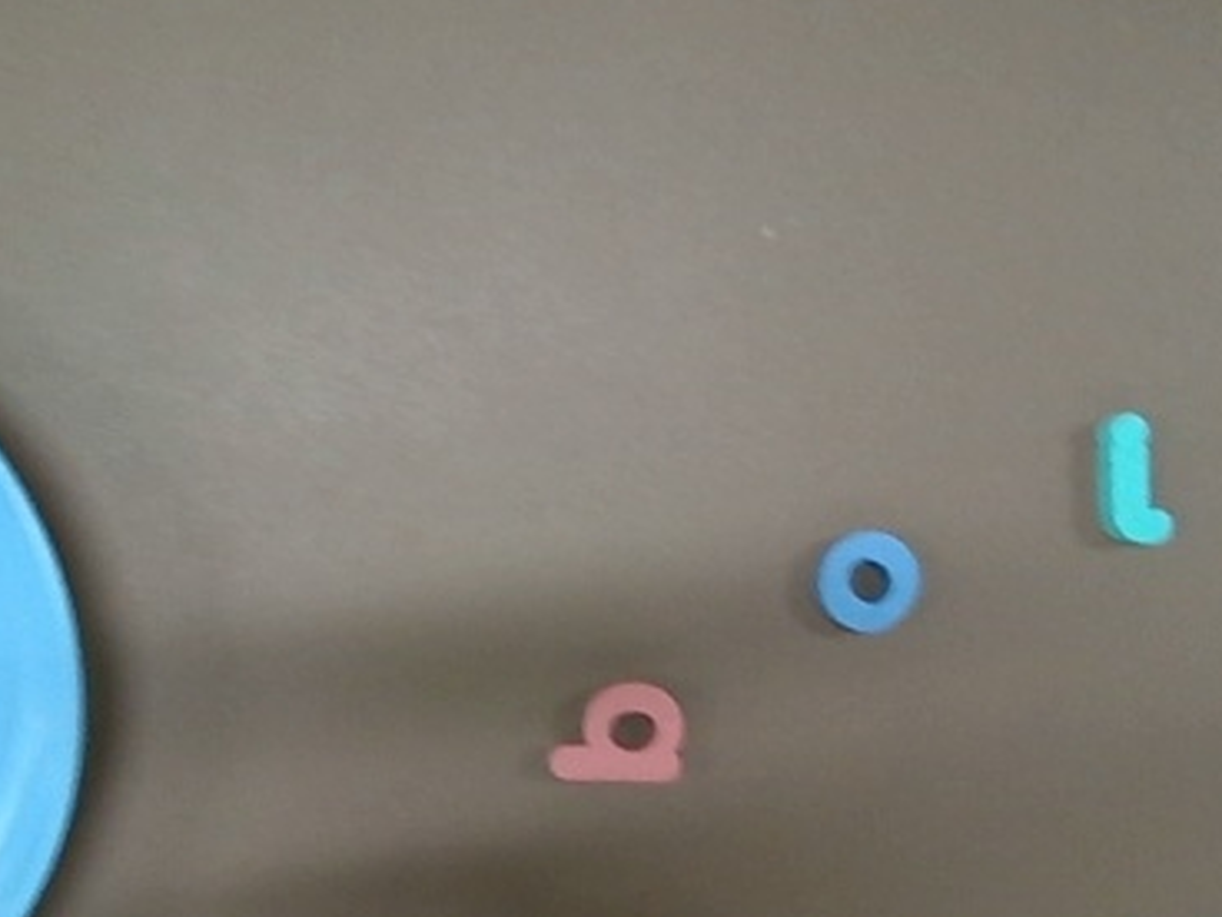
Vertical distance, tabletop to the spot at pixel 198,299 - 0.0 cm
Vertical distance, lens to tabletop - 32.0 cm
